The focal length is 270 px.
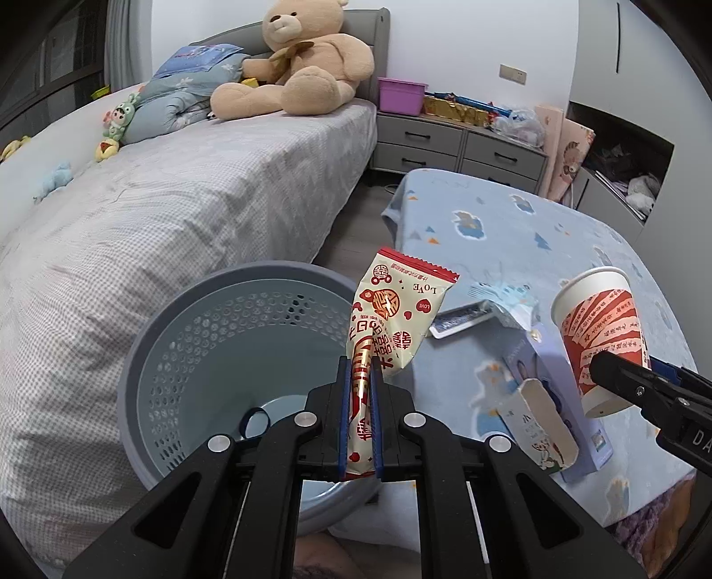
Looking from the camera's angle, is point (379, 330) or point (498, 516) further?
point (379, 330)

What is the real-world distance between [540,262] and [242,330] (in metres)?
0.440

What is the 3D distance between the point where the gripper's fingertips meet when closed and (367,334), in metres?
0.025

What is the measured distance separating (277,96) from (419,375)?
45.32 inches

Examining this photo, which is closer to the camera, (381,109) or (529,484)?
(529,484)

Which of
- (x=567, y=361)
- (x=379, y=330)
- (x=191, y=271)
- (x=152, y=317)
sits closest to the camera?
(x=379, y=330)

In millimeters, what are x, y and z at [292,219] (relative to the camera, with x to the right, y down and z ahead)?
(-152, -198, 609)

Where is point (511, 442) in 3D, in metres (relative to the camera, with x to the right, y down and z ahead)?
(0.045, 0.040, 0.063)

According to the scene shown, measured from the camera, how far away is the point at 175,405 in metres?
0.240

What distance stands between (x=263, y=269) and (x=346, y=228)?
2.975 ft

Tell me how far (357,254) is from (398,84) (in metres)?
0.879

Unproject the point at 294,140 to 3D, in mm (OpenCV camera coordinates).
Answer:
(-149, -386, 552)

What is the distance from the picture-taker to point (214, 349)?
0.306 metres

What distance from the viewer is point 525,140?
1041 millimetres

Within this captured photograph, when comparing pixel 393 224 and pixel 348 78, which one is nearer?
pixel 393 224

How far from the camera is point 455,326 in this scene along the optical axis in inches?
9.73

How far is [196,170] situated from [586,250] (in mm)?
764

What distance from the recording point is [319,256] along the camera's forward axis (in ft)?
3.282

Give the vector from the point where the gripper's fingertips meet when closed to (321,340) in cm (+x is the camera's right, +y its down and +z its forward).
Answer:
(-4.4, 1.0, 20.1)

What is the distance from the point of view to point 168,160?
46.1cm

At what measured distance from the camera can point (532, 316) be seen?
231mm

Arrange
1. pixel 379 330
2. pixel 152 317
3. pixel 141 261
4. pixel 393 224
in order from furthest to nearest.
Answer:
pixel 393 224 > pixel 141 261 > pixel 152 317 > pixel 379 330

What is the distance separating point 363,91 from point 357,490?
158.6 cm

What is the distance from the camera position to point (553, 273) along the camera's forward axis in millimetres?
341

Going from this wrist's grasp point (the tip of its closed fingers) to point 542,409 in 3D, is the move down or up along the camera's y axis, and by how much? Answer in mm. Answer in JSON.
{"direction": "down", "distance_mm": 48}

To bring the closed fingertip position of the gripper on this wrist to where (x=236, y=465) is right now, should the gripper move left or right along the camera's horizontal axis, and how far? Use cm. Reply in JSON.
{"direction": "left", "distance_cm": 3.3}

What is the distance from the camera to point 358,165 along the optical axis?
1.025m
